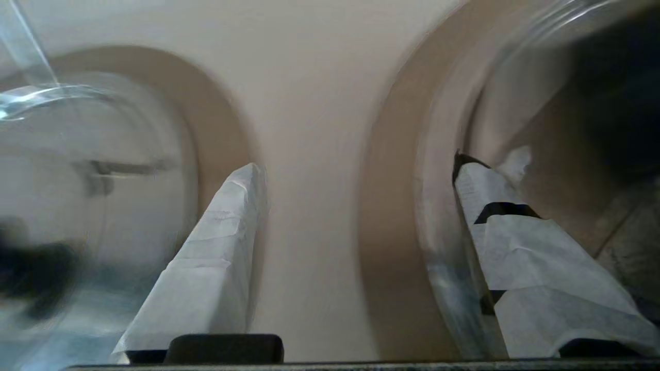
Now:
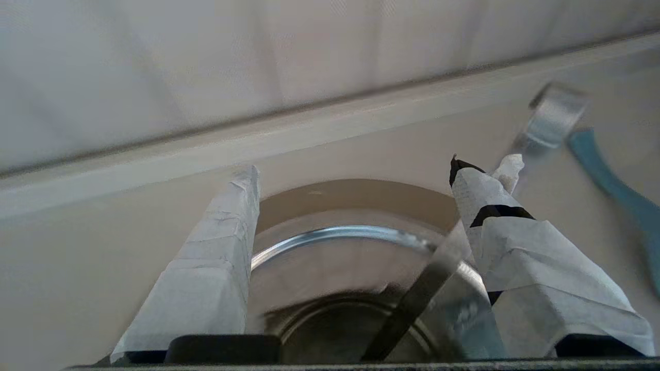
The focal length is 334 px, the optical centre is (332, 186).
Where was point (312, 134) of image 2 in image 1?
out of view
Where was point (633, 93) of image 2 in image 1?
out of view
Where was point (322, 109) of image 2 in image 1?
out of view
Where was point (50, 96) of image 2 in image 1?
out of view
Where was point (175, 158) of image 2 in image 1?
out of view
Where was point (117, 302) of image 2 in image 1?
[391, 57]
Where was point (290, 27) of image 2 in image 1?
out of view
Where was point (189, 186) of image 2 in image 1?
out of view
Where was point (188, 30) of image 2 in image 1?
out of view
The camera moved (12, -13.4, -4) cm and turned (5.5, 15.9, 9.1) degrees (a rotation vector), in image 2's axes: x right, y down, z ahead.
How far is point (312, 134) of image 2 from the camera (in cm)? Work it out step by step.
Same point in image 1: out of view, so can't triangulate
Estimated depth ~ 27.8 cm
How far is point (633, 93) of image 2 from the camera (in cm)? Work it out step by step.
Same point in image 1: out of view, so can't triangulate
Estimated depth ~ 30.4 cm
